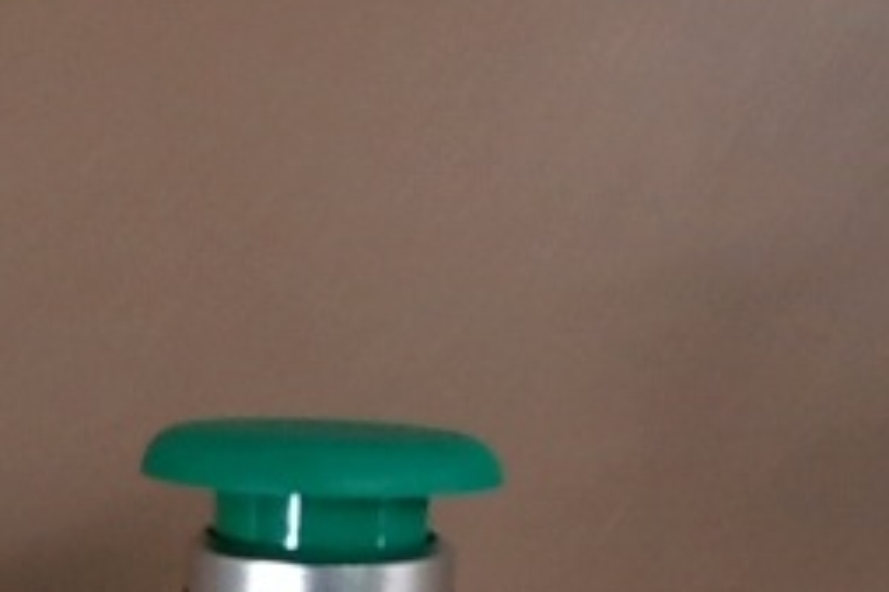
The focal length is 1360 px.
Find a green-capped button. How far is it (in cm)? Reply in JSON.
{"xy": [309, 488], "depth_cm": 14.1}
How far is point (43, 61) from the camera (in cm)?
27.4
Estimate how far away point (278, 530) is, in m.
0.144
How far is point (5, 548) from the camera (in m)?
0.280
